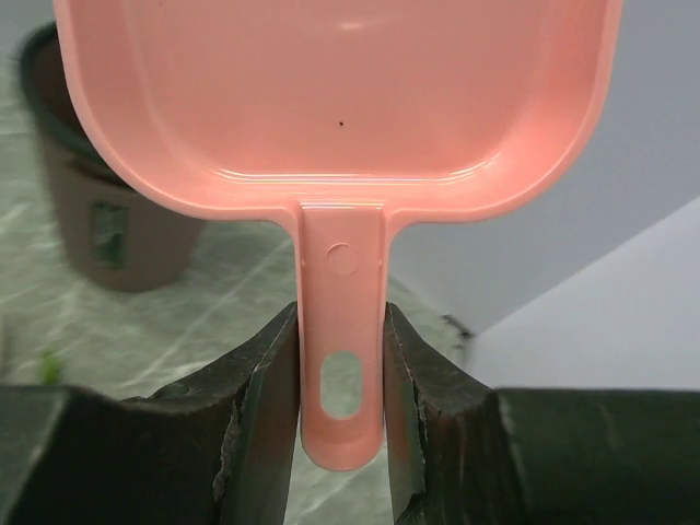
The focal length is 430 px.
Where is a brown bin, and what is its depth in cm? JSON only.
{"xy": [127, 243], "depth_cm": 43.4}
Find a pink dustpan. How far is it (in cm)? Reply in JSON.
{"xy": [341, 120], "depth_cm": 13.8}
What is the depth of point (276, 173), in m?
0.143
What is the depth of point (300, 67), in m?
0.133
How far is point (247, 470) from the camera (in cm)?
6.9
